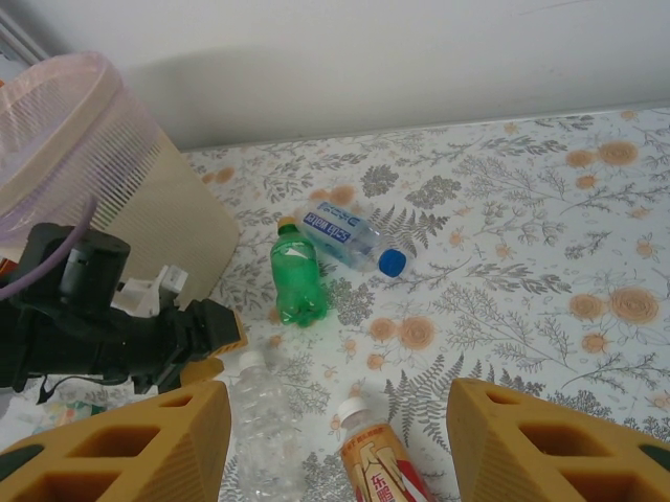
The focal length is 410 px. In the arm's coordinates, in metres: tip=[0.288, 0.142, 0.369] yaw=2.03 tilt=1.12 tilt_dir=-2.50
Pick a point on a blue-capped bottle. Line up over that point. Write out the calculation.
Blue-capped bottle: pixel (343, 234)
Going straight down, the gripper lands: below the picture
Error right in the picture ≈ -0.103 m
Error up in the picture ≈ 0.288 m
Picture right, in the arm's axes = (cos(yaw), sin(yaw)) = (cos(2.03), sin(2.03)) = (-0.443, 0.896)
Picture up, in the arm's axes = (-sin(yaw), cos(yaw)) = (-0.896, -0.443)
Move = error right × picture right + error up × picture up = -0.103 × (-0.443, 0.896) + 0.288 × (-0.896, -0.443) = (-0.212, -0.220) m
Target = tip + move = (0.288, 0.142) + (-0.212, -0.220) = (0.076, -0.078) m
Length of the move = √((-0.212)² + (-0.220)²) = 0.306 m
Lined up before the move (within 0.02 m)? 0.306 ≥ 0.02, so no
